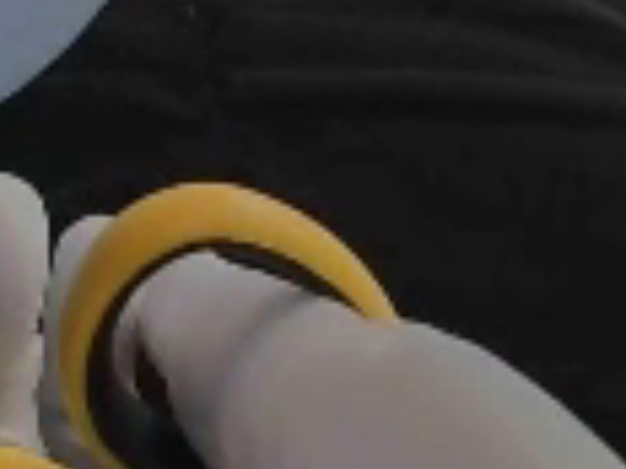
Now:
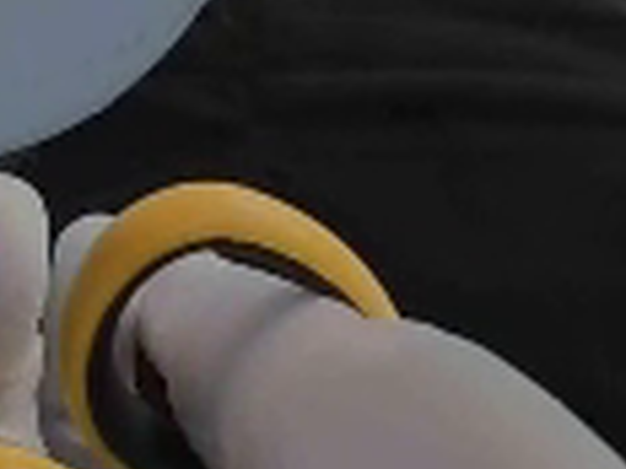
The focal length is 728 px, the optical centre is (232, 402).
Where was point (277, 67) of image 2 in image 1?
[240, 64]
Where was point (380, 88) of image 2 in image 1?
[343, 86]
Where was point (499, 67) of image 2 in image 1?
[464, 66]
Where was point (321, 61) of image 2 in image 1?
[284, 59]
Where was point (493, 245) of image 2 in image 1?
[455, 243]
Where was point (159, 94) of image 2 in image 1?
[120, 90]
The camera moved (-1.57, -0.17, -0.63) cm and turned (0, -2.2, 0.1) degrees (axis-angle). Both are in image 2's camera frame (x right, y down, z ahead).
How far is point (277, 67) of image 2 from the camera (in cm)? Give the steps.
Same point in image 1: (240, 64)
Lens distortion: too large to triangulate
Depth ~ 101.9 cm
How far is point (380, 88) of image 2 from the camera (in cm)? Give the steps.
Same point in image 1: (343, 86)
Lens distortion: too large to triangulate
Depth ~ 101.9 cm
